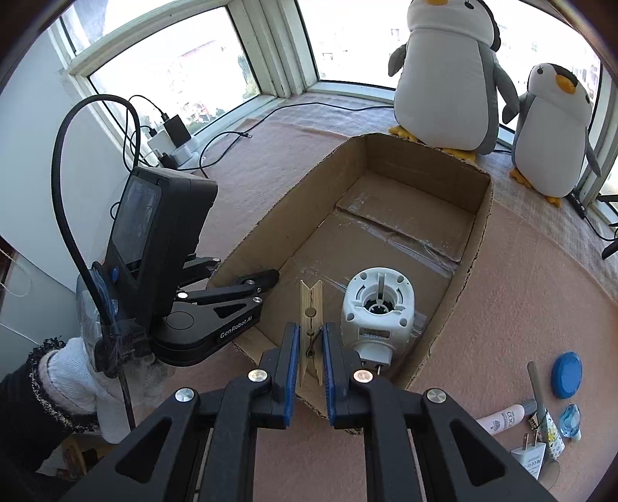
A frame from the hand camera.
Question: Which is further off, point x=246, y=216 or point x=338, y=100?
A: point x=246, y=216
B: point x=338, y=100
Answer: B

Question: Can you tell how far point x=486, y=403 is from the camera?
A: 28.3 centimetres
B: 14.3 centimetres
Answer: B

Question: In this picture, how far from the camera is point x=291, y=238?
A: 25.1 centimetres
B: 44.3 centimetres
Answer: A

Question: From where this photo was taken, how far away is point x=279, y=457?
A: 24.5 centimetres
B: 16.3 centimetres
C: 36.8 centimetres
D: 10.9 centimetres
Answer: B

